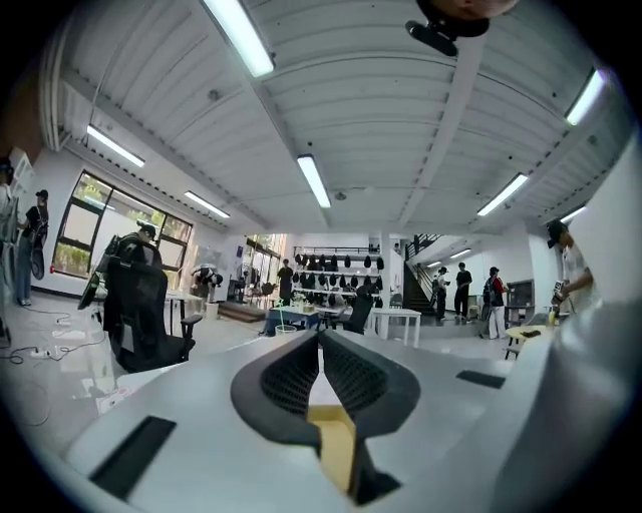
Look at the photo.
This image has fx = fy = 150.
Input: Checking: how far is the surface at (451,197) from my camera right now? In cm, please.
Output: 245 cm.
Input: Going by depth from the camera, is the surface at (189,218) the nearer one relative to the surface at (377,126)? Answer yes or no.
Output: No.
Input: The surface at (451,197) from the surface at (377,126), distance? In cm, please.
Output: 229 cm.
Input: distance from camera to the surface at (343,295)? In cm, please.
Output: 324 cm.
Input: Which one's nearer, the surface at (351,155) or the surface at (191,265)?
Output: The surface at (351,155).
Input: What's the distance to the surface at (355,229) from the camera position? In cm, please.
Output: 409 cm.
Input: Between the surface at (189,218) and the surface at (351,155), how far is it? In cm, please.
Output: 491 cm.
